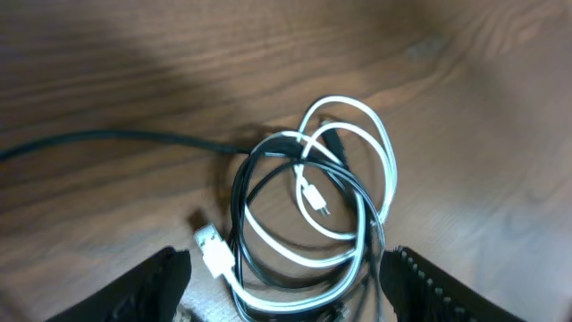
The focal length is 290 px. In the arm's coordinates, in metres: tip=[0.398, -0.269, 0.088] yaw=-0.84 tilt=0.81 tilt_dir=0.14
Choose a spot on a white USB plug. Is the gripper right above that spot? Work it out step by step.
White USB plug: pixel (212, 243)
Spot straight below the gripper: (216, 245)
Gap right in the picture ≈ -0.002 m
Gap up in the picture ≈ 0.001 m
Picture right, in the arm's axes = (cos(yaw), sin(yaw)) = (cos(-0.84), sin(-0.84)) = (0.667, -0.745)
Picture up, in the arm's axes = (-sin(yaw), cos(yaw)) = (0.745, 0.667)
Move = gap right × picture right + gap up × picture up = -0.002 × (0.667, -0.745) + 0.001 × (0.745, 0.667) = (-0.001, 0.002) m
New position = tip + move = (0.398, -0.269) + (-0.001, 0.002) = (0.397, -0.267) m
Distance to move = √((-0.001)² + 0.002²) = 0.002 m
Lined up (within 0.02 m)? 0.002 < 0.02, so yes
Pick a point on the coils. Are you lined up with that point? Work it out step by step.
Coils: pixel (304, 215)
Spot straight below the gripper: (216, 245)
Gap right in the picture ≈ 0.066 m
Gap up in the picture ≈ 0.016 m
Picture right, in the arm's axes = (cos(yaw), sin(yaw)) = (cos(-0.84), sin(-0.84)) = (0.667, -0.745)
Picture up, in the arm's axes = (-sin(yaw), cos(yaw)) = (0.745, 0.667)
Move = gap right × picture right + gap up × picture up = 0.066 × (0.667, -0.745) + 0.016 × (0.745, 0.667) = (0.056, -0.038) m
New position = tip + move = (0.398, -0.269) + (0.056, -0.038) = (0.454, -0.307) m
Distance to move = √(0.056² + (-0.038)²) = 0.068 m
Lined up (within 0.02 m)? 0.068 ≥ 0.02, so no
